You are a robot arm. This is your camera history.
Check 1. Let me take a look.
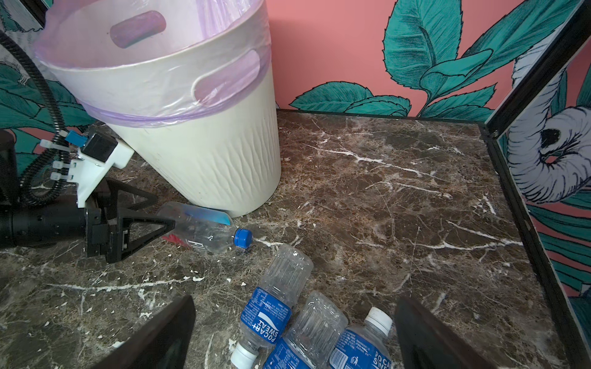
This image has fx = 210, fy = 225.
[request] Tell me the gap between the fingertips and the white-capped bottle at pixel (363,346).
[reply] About 0.220m.
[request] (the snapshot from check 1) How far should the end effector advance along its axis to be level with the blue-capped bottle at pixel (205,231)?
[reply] About 0.257m.
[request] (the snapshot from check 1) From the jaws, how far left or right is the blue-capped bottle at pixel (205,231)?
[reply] Left: 0.162m.
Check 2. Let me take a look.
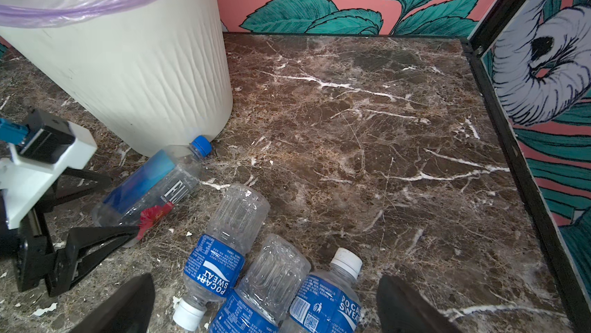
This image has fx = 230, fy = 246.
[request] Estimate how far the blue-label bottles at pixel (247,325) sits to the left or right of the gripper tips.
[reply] Left: 0.014m.
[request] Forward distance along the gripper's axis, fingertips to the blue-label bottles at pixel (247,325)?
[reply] About 0.074m.
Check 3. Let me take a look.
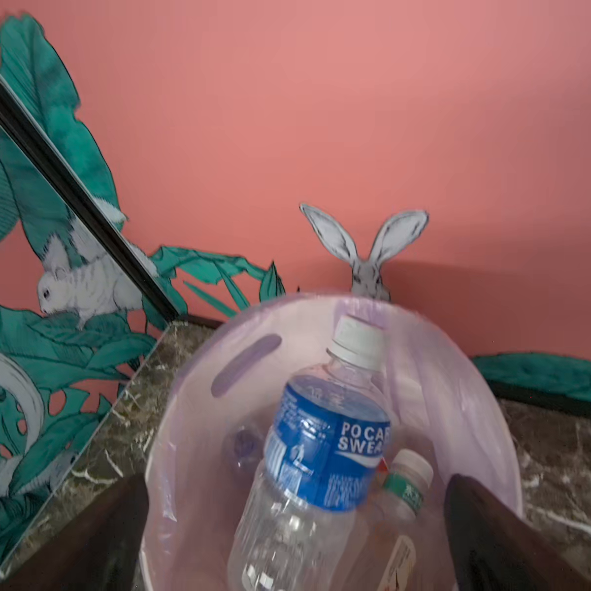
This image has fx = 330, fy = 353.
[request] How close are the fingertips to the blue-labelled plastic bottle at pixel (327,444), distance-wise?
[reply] About 0.112m.
